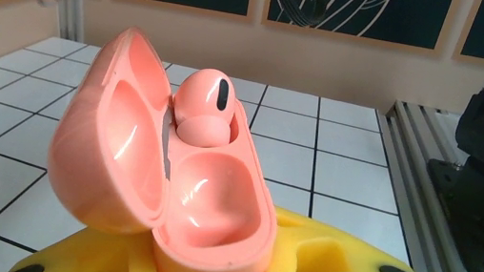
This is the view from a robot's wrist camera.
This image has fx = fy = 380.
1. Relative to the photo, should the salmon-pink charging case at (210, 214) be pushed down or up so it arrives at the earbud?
Up.
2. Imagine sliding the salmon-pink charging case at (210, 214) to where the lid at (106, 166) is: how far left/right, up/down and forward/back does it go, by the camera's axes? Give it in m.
Left: 0.016 m; up: 0.012 m; back: 0.016 m.
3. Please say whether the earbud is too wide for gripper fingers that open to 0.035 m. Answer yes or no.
No.
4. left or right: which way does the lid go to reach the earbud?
Right.
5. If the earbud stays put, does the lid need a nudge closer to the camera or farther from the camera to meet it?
Farther.
